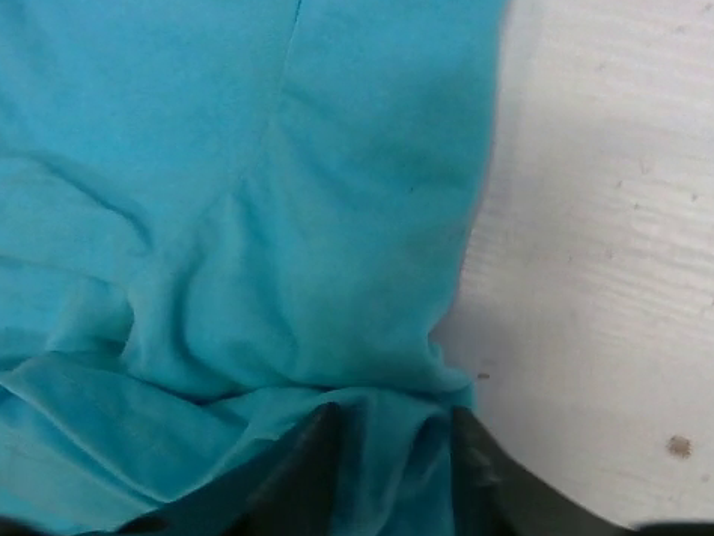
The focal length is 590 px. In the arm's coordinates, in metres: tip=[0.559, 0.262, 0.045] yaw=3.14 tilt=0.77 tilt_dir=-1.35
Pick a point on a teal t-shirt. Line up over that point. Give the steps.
Teal t-shirt: pixel (238, 178)
Going straight down, the gripper lands at: (392, 419)
Gap right in the image: about -0.043 m
Gap up in the image: about 0.061 m
Image right, in the arm's axes = (cos(yaw), sin(yaw)) = (cos(3.14), sin(3.14)) = (-1.000, 0.002)
Image up, in the arm's axes = (-sin(yaw), cos(yaw)) = (-0.002, -1.000)
Move = gap right * image right + gap up * image up = -0.043 * (-1.000, 0.002) + 0.061 * (-0.002, -1.000) = (0.043, -0.061) m
Goal = tip + move = (0.559, 0.262) + (0.043, -0.061) = (0.602, 0.201) m
Length of the move = sqrt(0.043^2 + (-0.061)^2) = 0.075 m
Already lined up (within 0.02 m)? 0.075 >= 0.02, so no
